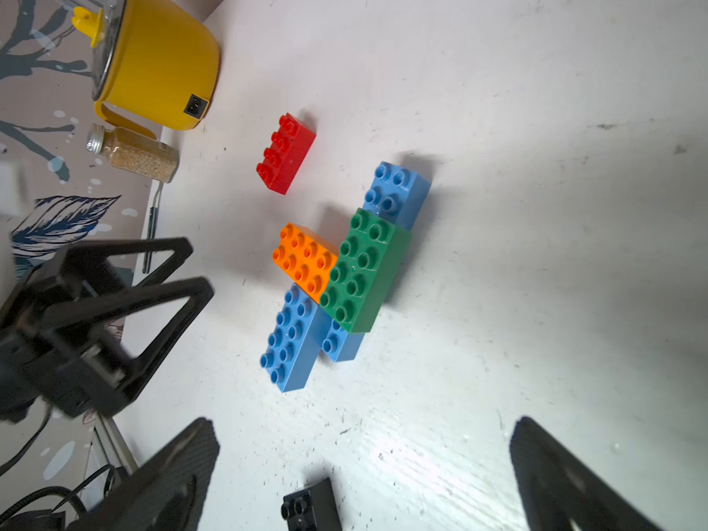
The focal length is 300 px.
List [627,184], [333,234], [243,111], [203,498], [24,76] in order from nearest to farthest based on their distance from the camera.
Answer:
1. [203,498]
2. [627,184]
3. [333,234]
4. [243,111]
5. [24,76]

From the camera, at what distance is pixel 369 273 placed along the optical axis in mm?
171

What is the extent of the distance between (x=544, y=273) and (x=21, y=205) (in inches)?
11.81

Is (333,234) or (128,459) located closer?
(333,234)

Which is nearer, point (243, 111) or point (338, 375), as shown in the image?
point (338, 375)

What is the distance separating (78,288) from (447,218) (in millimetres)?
256

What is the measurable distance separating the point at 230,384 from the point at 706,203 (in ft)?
1.209

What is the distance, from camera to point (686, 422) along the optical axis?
0.359 ft

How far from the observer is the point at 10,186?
180 millimetres

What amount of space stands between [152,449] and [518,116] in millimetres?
562

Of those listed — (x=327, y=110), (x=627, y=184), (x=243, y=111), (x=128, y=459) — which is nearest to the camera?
(x=627, y=184)

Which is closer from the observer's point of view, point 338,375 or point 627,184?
point 627,184

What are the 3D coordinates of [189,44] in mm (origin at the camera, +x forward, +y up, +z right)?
(424, 287, -229)

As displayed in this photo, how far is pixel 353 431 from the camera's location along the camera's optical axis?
21.0 cm

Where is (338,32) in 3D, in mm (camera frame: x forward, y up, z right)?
(282, 205, -14)

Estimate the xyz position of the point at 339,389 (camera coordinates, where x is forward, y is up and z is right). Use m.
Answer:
(0.224, -0.085, -0.010)

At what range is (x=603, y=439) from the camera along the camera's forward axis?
0.124 metres

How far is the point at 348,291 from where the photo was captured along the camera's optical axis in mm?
174

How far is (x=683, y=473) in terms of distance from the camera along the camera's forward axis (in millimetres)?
108

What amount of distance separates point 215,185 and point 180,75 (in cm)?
15.6

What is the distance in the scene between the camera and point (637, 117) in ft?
0.425

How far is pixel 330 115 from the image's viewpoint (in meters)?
0.274

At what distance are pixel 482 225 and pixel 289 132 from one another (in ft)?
0.621
